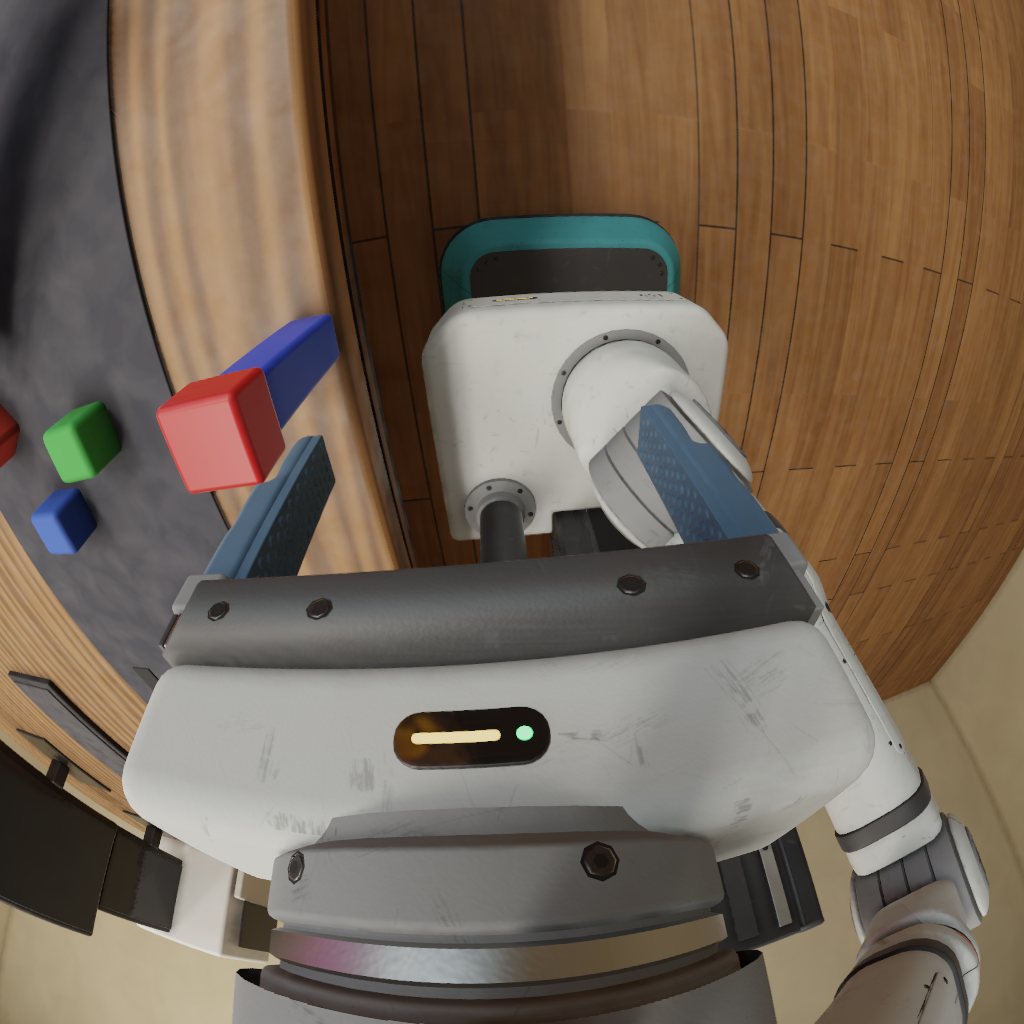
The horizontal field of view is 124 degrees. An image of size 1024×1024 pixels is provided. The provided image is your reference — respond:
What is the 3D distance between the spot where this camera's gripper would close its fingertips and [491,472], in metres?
0.403

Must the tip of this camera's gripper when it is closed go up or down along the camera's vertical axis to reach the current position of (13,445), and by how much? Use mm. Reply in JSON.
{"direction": "up", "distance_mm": 47}

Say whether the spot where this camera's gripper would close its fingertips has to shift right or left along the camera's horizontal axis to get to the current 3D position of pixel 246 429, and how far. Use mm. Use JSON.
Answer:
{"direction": "left", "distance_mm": 101}

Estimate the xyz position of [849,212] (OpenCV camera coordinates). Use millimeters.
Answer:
(876, -777, 835)

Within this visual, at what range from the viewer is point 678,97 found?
70.6 cm

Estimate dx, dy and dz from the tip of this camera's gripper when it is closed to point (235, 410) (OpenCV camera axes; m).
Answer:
(-0.102, -0.017, 0.006)

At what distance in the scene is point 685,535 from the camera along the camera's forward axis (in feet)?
0.407

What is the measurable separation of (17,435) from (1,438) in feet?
0.095

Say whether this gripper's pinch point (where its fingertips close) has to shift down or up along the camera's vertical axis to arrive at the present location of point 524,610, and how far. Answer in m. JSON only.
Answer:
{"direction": "down", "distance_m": 0.039}

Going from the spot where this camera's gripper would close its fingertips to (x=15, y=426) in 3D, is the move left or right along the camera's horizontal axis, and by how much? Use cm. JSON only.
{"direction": "left", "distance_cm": 50.9}

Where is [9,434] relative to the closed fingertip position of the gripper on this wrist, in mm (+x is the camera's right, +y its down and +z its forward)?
(-508, -56, 124)

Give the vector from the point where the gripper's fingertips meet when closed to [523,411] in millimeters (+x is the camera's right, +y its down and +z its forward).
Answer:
(23, -87, 357)

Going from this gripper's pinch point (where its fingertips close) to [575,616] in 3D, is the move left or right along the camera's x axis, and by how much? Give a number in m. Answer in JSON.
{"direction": "right", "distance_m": 0.020}

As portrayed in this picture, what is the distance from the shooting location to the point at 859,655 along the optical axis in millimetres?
2093

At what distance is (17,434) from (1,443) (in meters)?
0.029

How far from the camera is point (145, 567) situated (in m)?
0.421

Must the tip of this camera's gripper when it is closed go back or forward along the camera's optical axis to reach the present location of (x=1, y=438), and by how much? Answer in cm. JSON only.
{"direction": "forward", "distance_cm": 11.2}

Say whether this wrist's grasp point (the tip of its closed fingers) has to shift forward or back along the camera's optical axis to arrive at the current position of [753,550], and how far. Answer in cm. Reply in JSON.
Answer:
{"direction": "back", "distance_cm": 8.6}

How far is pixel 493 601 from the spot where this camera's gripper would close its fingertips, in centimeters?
9.8

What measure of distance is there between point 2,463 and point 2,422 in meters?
0.048
